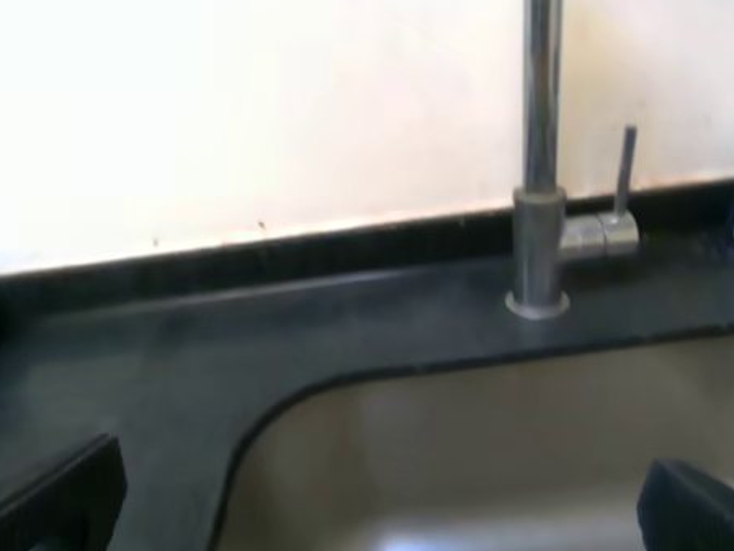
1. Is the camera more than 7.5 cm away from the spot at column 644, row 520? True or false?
True
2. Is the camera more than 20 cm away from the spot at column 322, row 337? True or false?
True
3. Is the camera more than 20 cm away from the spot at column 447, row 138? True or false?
True
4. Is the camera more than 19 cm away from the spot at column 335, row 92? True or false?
True
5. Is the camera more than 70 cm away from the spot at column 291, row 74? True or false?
False
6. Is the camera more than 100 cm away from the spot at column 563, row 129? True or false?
False
